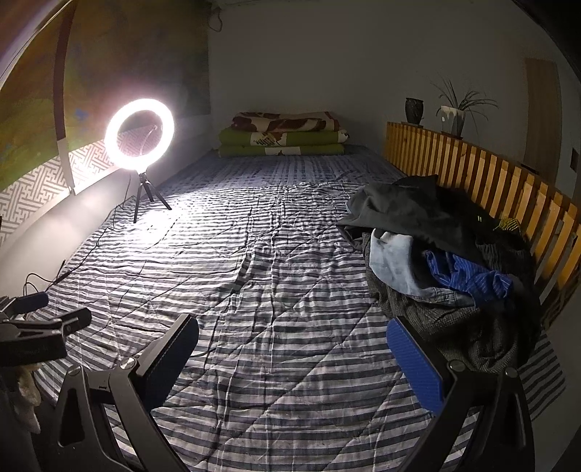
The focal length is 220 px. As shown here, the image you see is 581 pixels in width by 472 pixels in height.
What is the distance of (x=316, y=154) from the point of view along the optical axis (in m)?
1.442

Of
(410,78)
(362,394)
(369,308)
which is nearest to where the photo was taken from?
(362,394)

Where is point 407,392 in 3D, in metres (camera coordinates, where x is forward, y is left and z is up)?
(0.236, -0.163, -0.200)

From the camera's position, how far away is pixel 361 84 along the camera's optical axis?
1.527m

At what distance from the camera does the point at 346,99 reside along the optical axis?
162.7cm

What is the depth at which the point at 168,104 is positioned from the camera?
1.030 metres

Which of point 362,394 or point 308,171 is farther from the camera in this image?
point 308,171

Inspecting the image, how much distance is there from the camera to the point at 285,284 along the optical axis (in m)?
0.432

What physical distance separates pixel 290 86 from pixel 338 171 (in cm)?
116.9

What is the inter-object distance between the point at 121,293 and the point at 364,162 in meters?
1.399

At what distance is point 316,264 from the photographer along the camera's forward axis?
48.2cm

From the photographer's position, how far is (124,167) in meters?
0.626

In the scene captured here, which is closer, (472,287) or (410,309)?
(472,287)

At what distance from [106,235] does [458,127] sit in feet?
5.274

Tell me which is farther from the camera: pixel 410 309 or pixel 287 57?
pixel 287 57

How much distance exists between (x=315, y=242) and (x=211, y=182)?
73.9 cm

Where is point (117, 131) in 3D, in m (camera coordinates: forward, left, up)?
(0.515, 0.605, 0.410)

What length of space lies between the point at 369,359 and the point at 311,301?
149 mm

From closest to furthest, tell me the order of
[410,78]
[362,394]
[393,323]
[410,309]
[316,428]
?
1. [393,323]
2. [316,428]
3. [362,394]
4. [410,309]
5. [410,78]

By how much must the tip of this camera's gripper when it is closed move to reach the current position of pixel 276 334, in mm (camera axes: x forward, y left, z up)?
(212, 24, -99)

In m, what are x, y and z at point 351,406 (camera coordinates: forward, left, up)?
(0.234, -0.079, -0.206)

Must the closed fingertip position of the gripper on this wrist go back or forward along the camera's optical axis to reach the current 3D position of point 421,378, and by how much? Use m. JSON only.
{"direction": "back", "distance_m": 0.063}

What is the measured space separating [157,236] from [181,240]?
11.1 cm

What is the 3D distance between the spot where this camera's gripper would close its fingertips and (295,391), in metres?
0.202

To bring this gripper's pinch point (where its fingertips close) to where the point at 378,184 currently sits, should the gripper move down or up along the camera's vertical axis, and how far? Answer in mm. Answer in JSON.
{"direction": "up", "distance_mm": 190}

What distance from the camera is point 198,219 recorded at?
26.96 inches

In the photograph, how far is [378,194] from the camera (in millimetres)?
462
